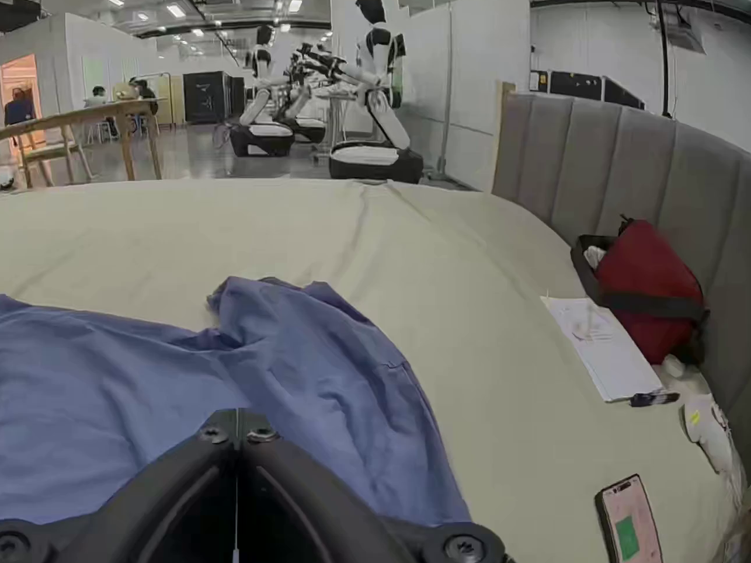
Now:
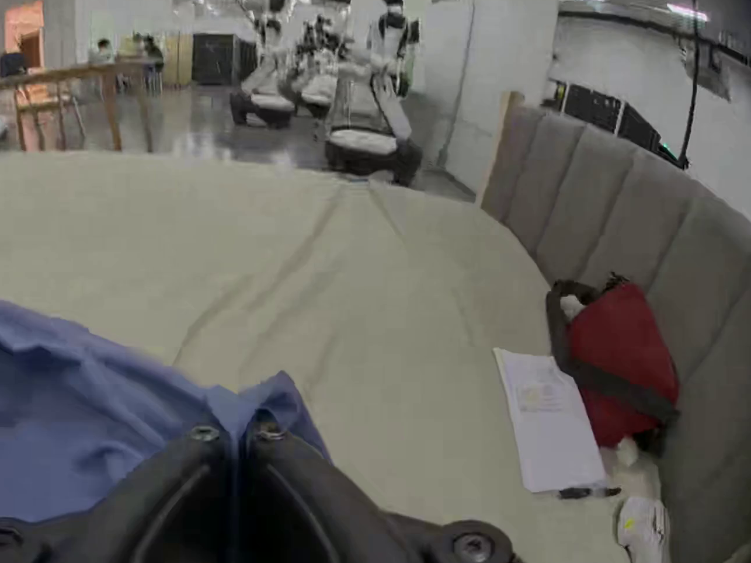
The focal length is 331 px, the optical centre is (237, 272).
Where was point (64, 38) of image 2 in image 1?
[59, 88]
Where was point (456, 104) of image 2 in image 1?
[447, 110]
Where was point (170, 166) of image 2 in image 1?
[195, 185]
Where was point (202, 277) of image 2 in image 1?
[271, 267]
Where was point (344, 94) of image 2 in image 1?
[338, 114]
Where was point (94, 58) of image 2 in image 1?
[91, 104]
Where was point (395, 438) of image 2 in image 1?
[486, 372]
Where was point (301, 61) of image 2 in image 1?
[292, 88]
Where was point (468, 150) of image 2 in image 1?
[465, 151]
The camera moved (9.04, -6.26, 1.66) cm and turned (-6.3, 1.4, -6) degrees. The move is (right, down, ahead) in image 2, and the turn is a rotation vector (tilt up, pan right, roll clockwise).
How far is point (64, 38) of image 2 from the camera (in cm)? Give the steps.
Same point in image 1: (59, 88)
Lens distortion: too large to triangulate
Depth ≈ 501.9 cm
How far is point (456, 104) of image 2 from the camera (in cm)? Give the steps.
Same point in image 1: (447, 110)
Lens distortion: too large to triangulate
Depth ≈ 233.9 cm
